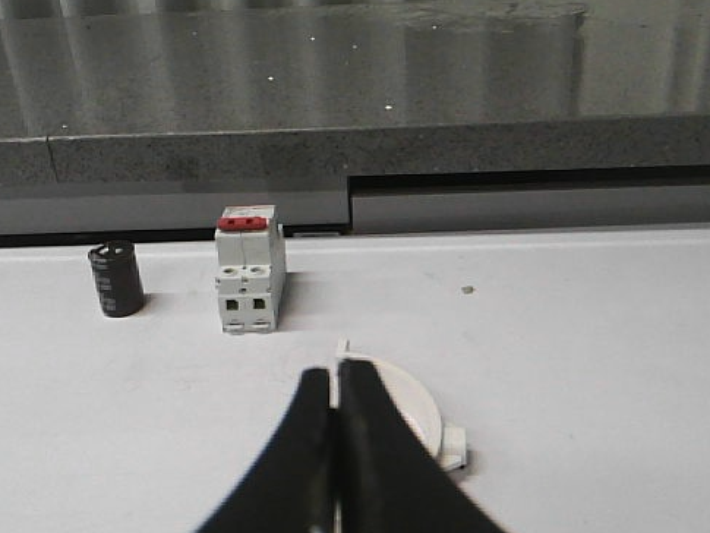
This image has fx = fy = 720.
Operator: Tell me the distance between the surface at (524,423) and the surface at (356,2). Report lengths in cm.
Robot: roughly 84.6 centimeters
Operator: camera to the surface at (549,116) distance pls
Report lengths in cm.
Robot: About 53.9 centimeters.
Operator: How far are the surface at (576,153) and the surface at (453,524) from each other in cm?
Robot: The distance is about 50.8 centimeters.
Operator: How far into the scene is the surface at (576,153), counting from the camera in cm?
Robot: 54.3 centimeters from the camera.
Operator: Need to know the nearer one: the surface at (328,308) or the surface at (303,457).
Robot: Pretty sure it's the surface at (303,457).
